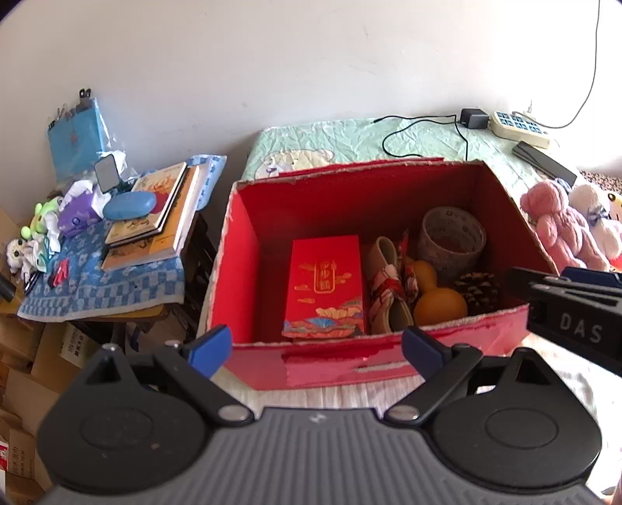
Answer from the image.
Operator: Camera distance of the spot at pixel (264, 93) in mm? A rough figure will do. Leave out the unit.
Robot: 586
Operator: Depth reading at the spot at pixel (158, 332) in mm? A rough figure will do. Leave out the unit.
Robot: 803
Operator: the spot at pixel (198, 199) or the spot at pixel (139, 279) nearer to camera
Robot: spot at pixel (139, 279)
